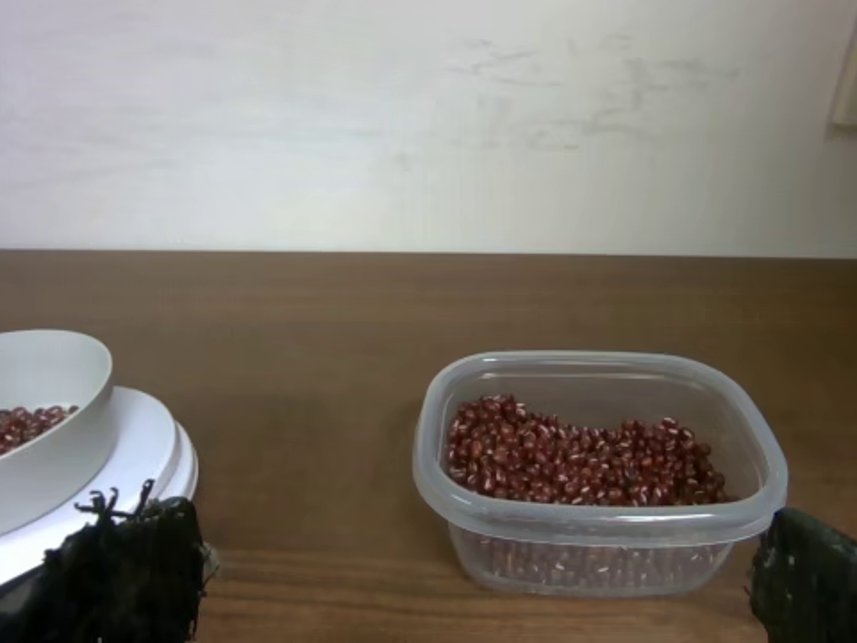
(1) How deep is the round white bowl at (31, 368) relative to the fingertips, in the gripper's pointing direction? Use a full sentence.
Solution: The along-axis distance from the fingertips to the round white bowl at (31, 368) works out to 20.0 centimeters.
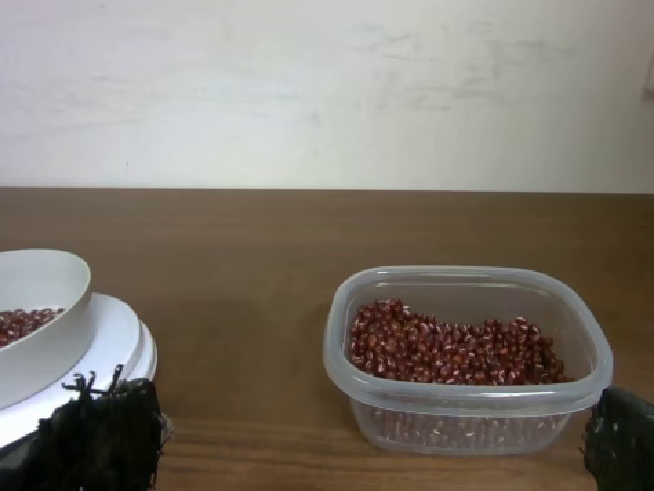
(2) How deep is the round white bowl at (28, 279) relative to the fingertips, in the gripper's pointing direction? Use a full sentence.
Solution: The along-axis distance from the fingertips to the round white bowl at (28, 279) works out to 20.0 centimeters.
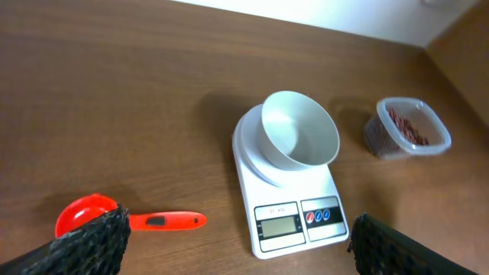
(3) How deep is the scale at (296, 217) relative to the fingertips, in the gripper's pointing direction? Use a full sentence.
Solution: The along-axis distance from the fingertips to the scale at (296, 217) works out to 18.5 centimeters.
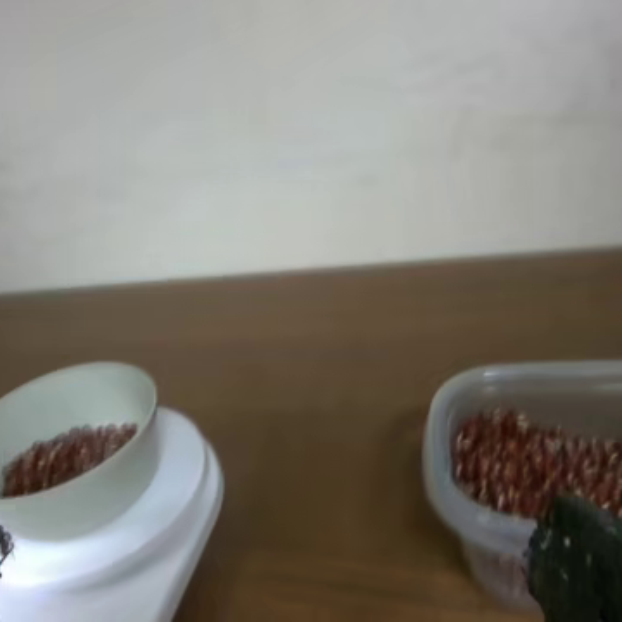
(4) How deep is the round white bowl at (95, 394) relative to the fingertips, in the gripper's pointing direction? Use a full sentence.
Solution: The along-axis distance from the fingertips to the round white bowl at (95, 394) works out to 24.8 centimeters.
